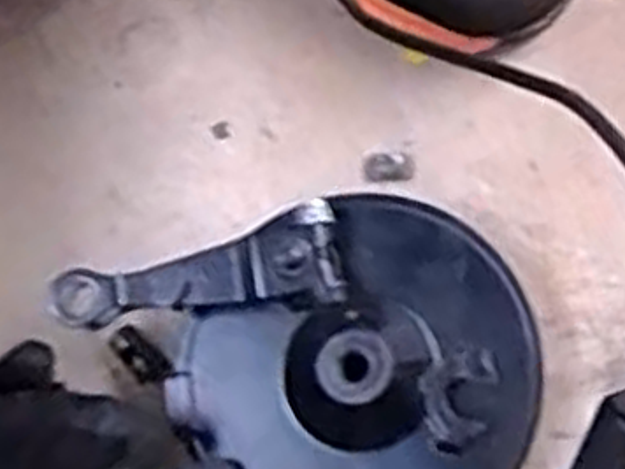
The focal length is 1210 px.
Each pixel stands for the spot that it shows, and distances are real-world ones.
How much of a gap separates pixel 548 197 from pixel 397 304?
8.3cm

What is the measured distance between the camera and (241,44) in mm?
502

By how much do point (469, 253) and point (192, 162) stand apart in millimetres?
124

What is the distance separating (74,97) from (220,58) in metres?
0.060

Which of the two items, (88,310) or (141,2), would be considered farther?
(141,2)

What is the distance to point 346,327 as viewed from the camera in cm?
41.2

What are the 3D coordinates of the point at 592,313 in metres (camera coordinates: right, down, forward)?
(0.108, 0.031, 0.462)

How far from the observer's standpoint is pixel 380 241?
0.438 m

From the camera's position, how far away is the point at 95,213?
0.492 meters

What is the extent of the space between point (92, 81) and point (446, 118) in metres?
0.145

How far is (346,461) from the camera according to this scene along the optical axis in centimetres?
42.6

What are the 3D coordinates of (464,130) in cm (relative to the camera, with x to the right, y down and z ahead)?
(6.1, -4.1, 48.1)

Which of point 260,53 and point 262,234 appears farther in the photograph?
point 260,53

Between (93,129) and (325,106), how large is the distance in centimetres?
9.3

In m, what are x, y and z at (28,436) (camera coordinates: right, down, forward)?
(-0.080, 0.057, 0.368)

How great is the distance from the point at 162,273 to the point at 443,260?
0.098m

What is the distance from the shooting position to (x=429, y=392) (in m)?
0.420

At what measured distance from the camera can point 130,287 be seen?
1.401 ft

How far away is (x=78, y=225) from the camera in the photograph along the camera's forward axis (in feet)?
1.612

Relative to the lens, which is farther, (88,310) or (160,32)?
(160,32)

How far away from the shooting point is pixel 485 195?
47.5 centimetres
